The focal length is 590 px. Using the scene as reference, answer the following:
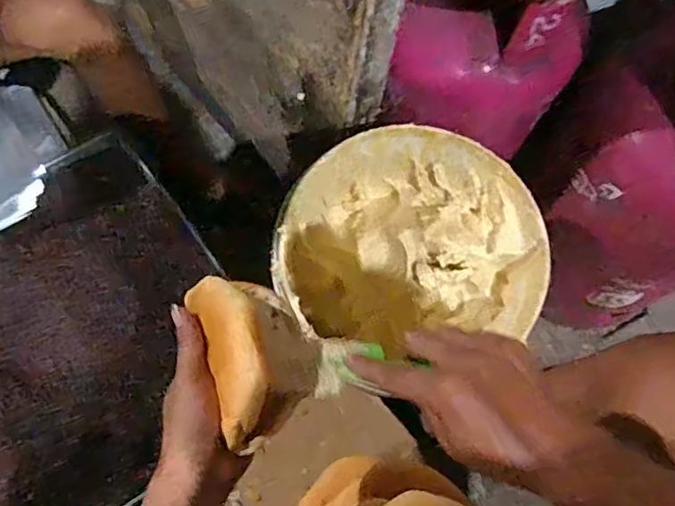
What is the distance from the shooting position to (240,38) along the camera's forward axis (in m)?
0.855

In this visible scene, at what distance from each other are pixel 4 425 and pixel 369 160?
53.8 centimetres

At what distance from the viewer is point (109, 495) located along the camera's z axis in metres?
0.645

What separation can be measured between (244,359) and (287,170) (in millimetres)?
649

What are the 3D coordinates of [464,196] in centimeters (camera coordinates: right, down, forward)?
(16.9, -7.5, 81.6)

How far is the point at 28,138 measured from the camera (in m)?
0.803

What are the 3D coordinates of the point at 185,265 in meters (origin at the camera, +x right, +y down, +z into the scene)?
(-0.200, 0.017, 0.767)

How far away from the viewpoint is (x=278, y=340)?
45.9 cm

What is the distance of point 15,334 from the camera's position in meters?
0.670

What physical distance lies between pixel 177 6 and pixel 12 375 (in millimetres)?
650

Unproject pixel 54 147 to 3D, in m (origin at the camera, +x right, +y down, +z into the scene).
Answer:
(-0.402, -0.149, 0.826)

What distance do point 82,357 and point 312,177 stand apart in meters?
0.344

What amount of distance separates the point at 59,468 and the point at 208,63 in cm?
69.3

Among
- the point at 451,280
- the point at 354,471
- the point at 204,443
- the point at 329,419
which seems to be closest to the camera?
the point at 204,443

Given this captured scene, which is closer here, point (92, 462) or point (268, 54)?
point (92, 462)

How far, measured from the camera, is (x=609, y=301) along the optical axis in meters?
0.941

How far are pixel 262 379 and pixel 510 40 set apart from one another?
558 mm

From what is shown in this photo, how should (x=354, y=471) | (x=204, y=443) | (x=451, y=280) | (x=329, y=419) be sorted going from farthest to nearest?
(x=451, y=280) > (x=329, y=419) > (x=354, y=471) > (x=204, y=443)

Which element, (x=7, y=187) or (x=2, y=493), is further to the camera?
(x=7, y=187)

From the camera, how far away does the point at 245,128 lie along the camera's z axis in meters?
1.069

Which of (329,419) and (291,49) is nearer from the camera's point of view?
(329,419)

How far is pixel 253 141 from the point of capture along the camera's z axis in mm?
1056

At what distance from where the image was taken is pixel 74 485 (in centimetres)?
63.8
